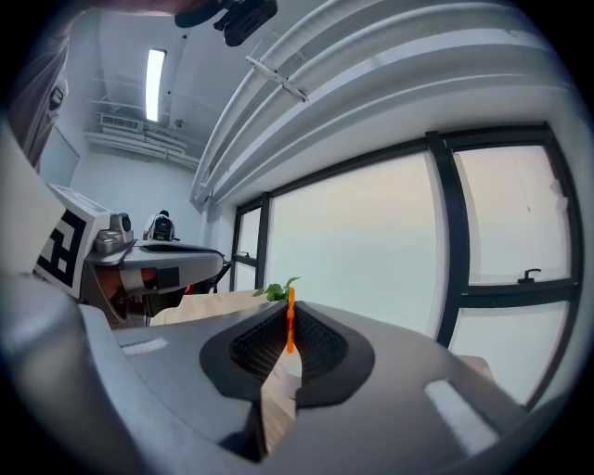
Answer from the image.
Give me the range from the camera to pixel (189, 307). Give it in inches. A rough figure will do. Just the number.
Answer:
23
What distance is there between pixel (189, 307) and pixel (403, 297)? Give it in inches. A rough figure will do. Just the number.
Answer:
45
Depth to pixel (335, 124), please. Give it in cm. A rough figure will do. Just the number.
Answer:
68
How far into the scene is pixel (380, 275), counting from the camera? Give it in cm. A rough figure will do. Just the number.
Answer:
74
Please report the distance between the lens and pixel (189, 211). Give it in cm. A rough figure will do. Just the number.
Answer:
243
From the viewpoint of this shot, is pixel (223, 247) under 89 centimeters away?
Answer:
No.
